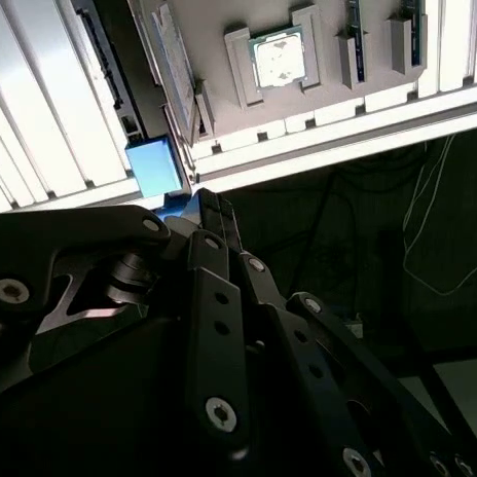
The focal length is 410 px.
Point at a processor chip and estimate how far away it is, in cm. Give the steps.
Pixel: (278, 51)
Endpoints: (274, 33), (283, 85)
Apparent span = √((283 − 274)² + (85 − 33)²) = 53 px
Physical span ≈ 3.6 cm
Depth = focal length × physical span / apparent span = 410 × 3.6 / 53 = 27.8 cm
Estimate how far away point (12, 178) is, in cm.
37.3
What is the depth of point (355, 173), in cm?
123.6
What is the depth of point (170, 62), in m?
0.213
